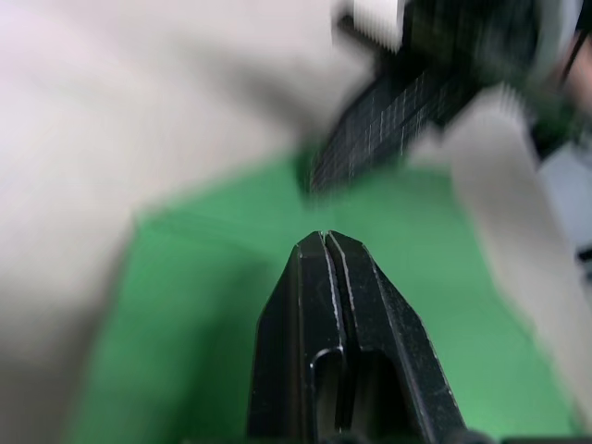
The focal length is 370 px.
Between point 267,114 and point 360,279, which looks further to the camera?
point 267,114

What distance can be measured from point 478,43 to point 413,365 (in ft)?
0.399

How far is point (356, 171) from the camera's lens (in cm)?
14.2

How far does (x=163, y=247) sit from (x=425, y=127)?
0.106 m

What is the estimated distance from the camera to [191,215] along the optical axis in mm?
123

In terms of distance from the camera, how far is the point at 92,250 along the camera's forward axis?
0.363ft

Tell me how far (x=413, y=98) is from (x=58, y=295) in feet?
0.451

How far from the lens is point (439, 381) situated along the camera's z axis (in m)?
0.057

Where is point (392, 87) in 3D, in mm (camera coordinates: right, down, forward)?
(38, -53, 143)

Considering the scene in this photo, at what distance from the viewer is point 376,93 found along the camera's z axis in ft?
0.475

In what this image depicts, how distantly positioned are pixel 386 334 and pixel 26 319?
0.311 ft

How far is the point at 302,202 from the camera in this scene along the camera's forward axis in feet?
0.483

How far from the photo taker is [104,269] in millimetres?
108

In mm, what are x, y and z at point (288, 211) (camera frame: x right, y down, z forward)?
(-3, -4, 142)

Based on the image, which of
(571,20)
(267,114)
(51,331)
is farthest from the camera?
(267,114)

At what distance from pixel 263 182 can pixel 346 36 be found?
0.074m

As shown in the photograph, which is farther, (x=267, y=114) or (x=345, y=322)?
(x=267, y=114)

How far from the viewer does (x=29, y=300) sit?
99 mm

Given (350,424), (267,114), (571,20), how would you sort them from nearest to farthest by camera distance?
(350,424), (571,20), (267,114)

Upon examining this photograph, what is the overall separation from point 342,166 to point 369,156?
0.037 ft

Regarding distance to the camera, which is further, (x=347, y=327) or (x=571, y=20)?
(x=571, y=20)

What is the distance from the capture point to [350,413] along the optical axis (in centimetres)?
6.2

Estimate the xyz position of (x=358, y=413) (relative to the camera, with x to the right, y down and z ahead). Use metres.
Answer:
(0.011, 0.033, 0.062)
